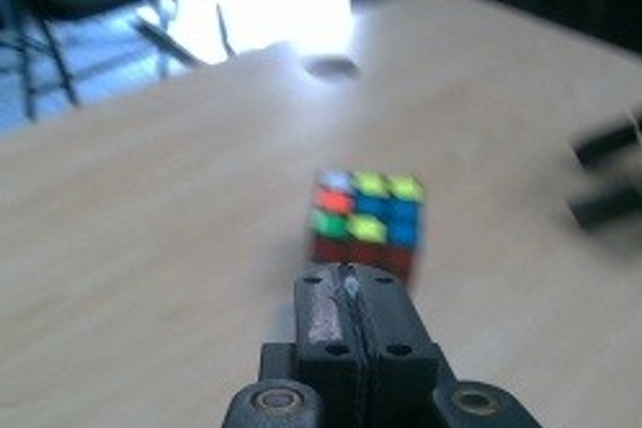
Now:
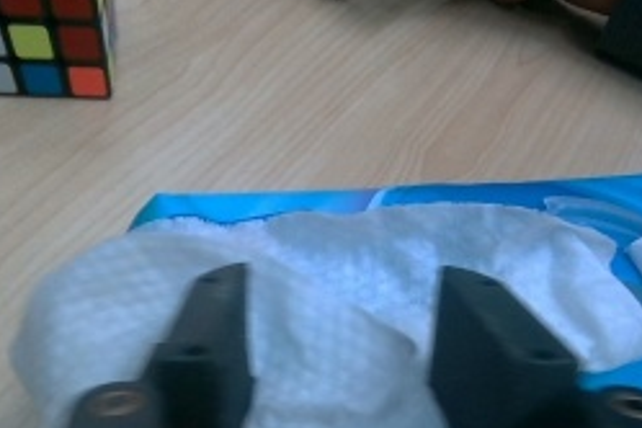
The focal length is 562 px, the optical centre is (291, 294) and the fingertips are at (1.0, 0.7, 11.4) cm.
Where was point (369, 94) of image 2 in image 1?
[627, 329]
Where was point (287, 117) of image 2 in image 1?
[551, 345]
